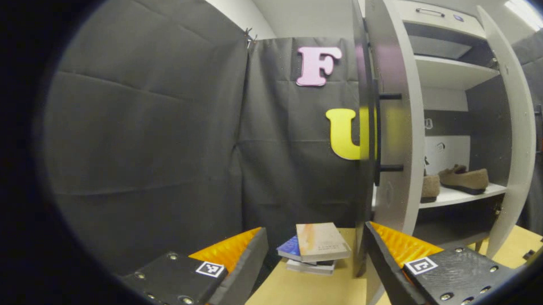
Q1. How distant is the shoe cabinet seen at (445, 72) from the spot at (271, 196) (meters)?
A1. About 1.026 meters

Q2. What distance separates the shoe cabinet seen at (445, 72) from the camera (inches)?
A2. About 13.3 inches

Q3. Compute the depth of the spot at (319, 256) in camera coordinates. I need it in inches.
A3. About 18.8 inches

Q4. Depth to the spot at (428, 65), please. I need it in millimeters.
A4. About 336 millimeters

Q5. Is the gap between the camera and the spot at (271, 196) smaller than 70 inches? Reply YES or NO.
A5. YES

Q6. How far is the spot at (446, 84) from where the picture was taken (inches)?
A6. About 16.6 inches

